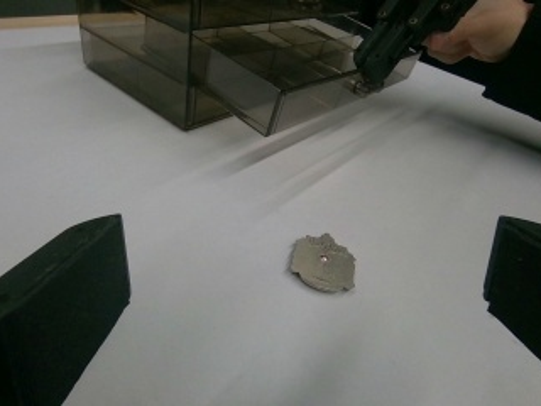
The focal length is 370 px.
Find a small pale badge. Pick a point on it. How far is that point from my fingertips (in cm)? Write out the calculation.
Where the fingertips would meet: pixel (307, 224), depth ~ 11.2 cm
Small pale badge: pixel (322, 259), depth ~ 19.5 cm
Forward = object depth - fingertip depth = 19.5 - 11.2 = 8.3 cm
Right of the fingertips ~ 1.6 cm
Down from the fingertips ~ 2.4 cm
Straight-line distance = sqrt(forward**2 + right**2 + down**2) = sqrt(8.3**2 + 1.6**2 + 2.4**2) = 8.8 cm
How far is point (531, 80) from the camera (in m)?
0.331
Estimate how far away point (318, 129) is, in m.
0.318
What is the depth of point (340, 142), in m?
0.306
